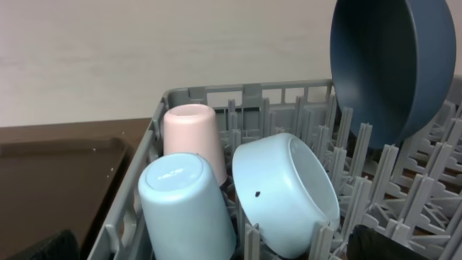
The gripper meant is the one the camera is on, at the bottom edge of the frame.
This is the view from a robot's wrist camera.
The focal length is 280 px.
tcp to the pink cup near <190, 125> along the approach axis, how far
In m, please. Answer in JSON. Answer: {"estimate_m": 0.191}
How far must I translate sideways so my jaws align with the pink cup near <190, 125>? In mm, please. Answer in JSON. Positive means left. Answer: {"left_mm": 19}
